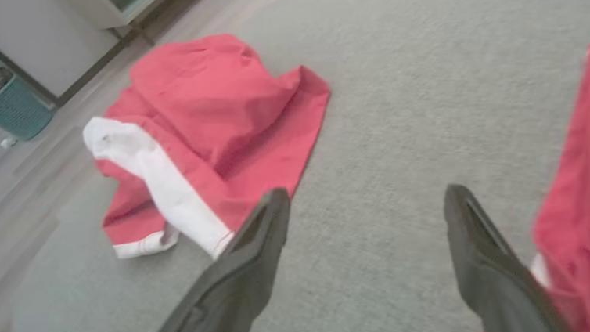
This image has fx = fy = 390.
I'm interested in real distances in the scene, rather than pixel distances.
- Determine the distance from point 354,146 to point 445,113.
- The Euclidean distance from point 354,146 to point 445,113 measures 2.2 inches.
- Tell me which of point 354,146 and point 301,13 sits nearer to the lens.
- Of the two, point 354,146 and point 301,13, the one nearest the camera is point 354,146.
- How much more distant than point 445,113 is point 319,154?
- Subtracting the depth of point 445,113 from that of point 319,154 gives 1.5 inches.
- Check which of point 44,220 and point 39,85 is farther from the camera.
- Of the two, point 44,220 and point 39,85, the farther is point 39,85.
